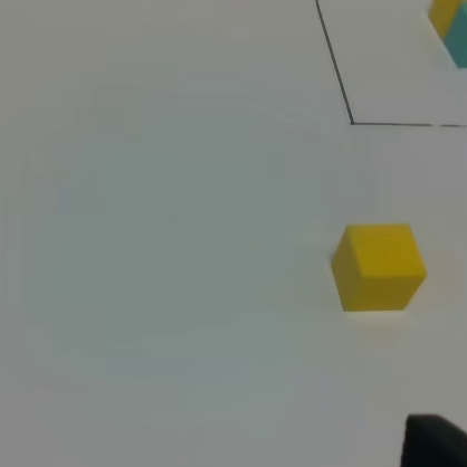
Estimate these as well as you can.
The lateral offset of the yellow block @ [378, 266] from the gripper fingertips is 10.0 centimetres to the right.
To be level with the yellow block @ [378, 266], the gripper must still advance 22.6 centimetres.
